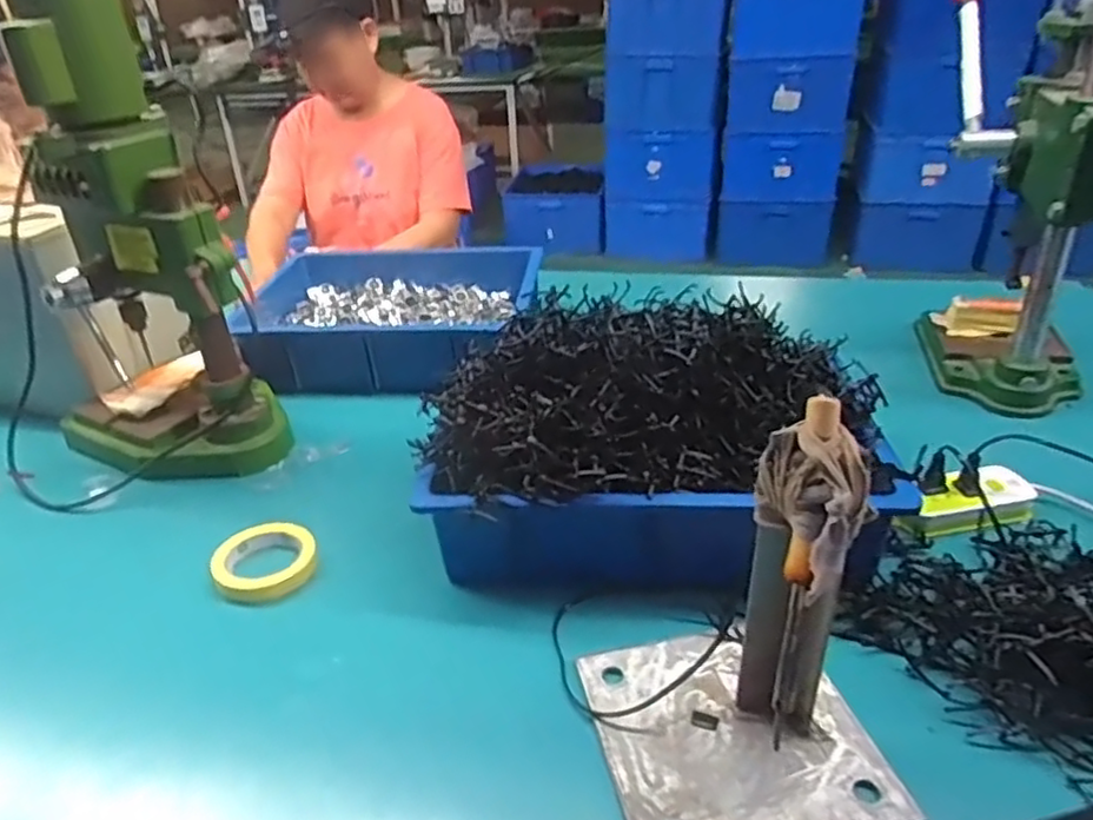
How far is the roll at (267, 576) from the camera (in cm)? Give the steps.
Endpoints: (209, 563), (318, 563)
Actual size ≈ 11.4 cm
Size in the image = 318 − 209 = 109 px
Focal length ≈ 740 px
Depth = focal length × actual size ÷ size in the image = 740 × 11.4 ÷ 109 = 77.4 cm
